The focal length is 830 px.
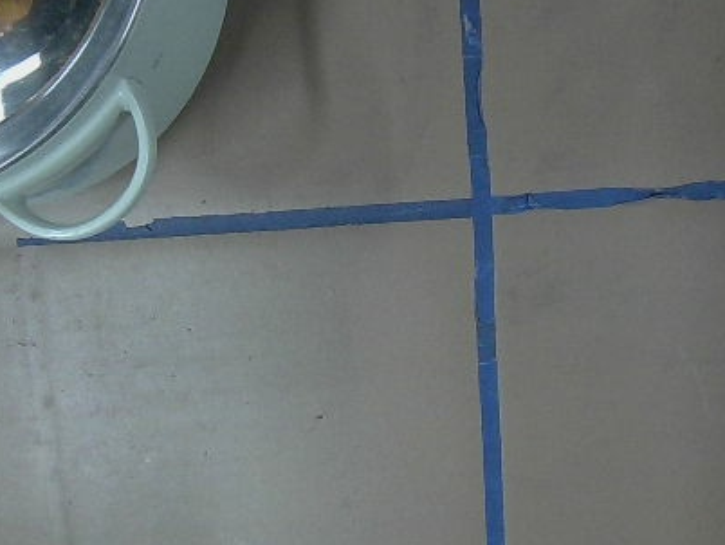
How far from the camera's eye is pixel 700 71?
42.2cm

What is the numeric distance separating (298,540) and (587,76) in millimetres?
295

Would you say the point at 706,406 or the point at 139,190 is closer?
the point at 139,190

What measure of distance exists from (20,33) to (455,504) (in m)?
0.33

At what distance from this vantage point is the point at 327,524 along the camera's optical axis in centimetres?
46.4

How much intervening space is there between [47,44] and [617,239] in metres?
0.30

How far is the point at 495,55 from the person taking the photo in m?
0.43

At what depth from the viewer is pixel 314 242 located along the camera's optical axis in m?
0.44

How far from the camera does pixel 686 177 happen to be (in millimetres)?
430

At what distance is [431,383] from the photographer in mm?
450

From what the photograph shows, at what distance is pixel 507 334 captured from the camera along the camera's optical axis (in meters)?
0.45

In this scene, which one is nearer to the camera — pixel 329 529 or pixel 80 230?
pixel 80 230

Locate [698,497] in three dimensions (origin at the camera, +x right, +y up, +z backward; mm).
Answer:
(184, -123, -452)

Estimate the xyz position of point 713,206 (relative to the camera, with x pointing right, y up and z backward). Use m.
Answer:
(0.182, 0.034, -0.431)

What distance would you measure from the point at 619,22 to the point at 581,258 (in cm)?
12.1

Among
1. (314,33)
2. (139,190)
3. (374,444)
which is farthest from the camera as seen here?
(374,444)

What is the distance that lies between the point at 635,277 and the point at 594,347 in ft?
0.14

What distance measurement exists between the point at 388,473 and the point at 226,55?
240mm

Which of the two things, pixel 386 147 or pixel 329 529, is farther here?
pixel 329 529

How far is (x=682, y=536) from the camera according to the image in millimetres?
456

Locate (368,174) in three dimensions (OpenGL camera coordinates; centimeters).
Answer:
(0.3, 5.1, -43.7)

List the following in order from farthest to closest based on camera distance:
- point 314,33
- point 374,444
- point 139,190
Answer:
point 374,444
point 314,33
point 139,190

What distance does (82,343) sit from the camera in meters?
0.46
